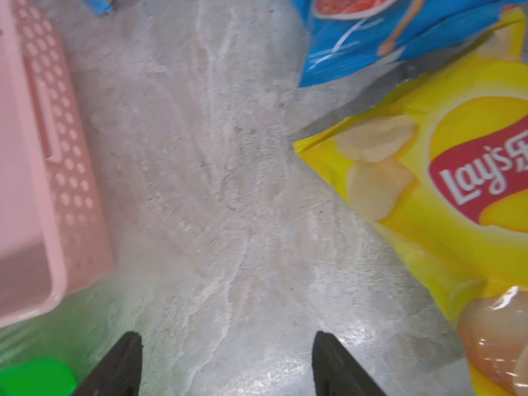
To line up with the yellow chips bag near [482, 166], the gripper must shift right.
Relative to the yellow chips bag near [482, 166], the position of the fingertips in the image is lower.
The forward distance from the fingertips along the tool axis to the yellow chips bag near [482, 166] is 7.8 centimeters.
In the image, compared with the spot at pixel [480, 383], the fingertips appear higher.
